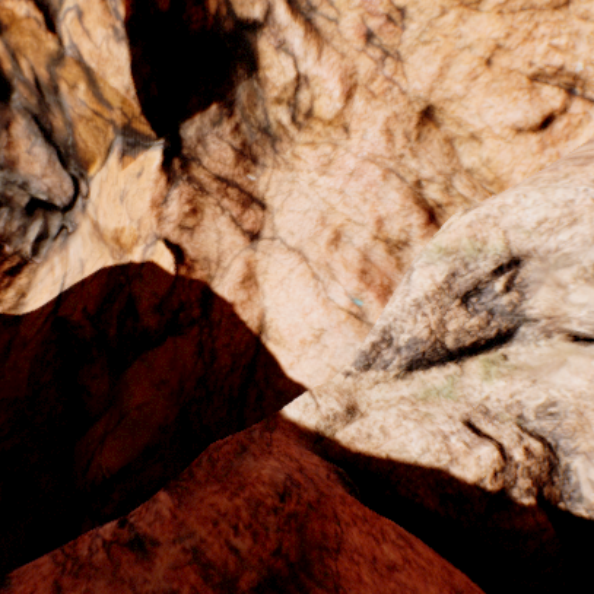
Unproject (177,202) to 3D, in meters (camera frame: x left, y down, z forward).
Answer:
(2.57, -2.00, 9.76)

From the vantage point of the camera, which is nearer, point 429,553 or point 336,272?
point 429,553

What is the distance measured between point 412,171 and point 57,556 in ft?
28.4

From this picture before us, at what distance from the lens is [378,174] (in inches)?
374

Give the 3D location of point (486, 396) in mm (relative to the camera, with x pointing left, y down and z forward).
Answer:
(-2526, 1356, 6588)

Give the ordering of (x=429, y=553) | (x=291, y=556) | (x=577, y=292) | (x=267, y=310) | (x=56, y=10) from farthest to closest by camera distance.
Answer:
(x=56, y=10)
(x=267, y=310)
(x=577, y=292)
(x=429, y=553)
(x=291, y=556)

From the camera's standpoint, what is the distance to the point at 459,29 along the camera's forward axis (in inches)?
389

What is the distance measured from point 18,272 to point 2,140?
3.49 metres

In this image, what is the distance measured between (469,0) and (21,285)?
12.4m

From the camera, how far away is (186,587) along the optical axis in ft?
12.6

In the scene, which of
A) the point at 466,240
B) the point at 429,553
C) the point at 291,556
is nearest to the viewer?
the point at 291,556

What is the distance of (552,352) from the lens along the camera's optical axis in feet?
21.4

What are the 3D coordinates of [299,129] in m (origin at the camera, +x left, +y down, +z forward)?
(-0.01, -3.84, 10.96)

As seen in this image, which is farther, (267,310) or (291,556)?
(267,310)

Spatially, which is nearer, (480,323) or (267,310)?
(480,323)

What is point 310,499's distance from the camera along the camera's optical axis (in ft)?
15.1

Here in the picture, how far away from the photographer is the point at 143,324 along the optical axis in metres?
9.13

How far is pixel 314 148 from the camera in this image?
1069cm

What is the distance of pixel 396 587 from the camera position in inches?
167

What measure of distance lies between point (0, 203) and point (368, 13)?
1070 centimetres

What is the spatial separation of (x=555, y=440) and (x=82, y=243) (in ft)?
36.2

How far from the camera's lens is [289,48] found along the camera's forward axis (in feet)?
35.7

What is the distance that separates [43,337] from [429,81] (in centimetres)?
1005
